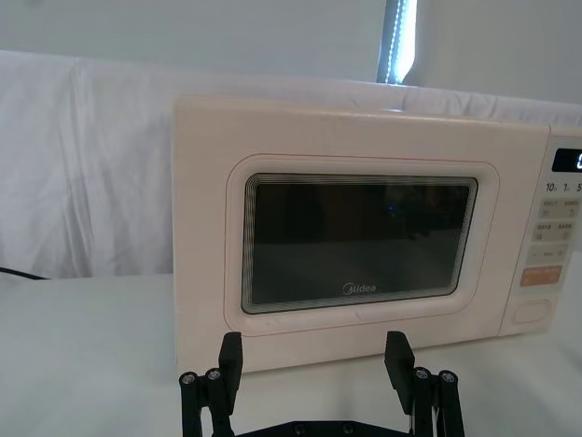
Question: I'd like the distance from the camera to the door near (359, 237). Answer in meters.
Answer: 0.329 m

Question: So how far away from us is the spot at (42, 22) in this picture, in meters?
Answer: 0.665 m

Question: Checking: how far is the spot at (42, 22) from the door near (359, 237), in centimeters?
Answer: 71.6 cm

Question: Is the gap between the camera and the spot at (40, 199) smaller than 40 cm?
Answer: No

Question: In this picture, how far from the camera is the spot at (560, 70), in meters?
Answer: 0.931 m

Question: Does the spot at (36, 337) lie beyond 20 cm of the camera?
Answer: Yes

